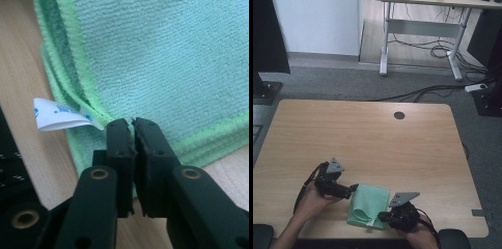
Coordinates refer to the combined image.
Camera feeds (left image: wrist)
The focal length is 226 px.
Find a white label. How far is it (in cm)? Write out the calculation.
Position in the image: (57, 114)
Opposite edges: (34, 114), (89, 114)
Apparent size = 89 - 34 = 55 px
Actual size ≈ 2.5 cm
Depth = focal length · actual size / apparent size = 226 · 2.5 / 55 = 10.3 cm
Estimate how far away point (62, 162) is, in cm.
13.0
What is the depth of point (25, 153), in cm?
13.8
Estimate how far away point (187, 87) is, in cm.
12.5
